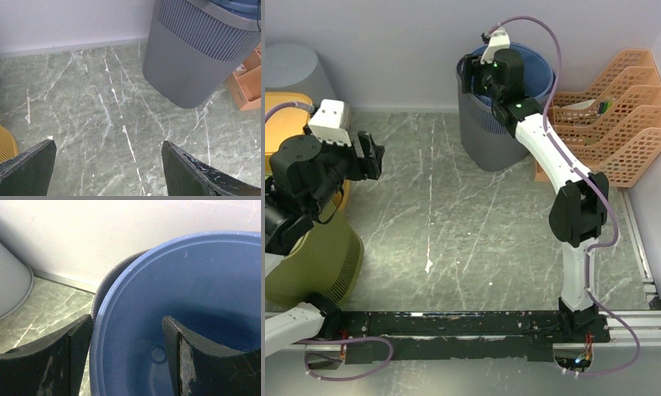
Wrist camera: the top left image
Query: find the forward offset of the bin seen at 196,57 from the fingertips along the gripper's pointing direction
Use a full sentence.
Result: In the pointing direction, the distance still to close between the jaws and the bin seen at 196,57 is 12.2 inches.
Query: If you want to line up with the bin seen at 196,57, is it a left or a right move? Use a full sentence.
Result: The side of the gripper that the bin seen at 196,57 is on is the right.
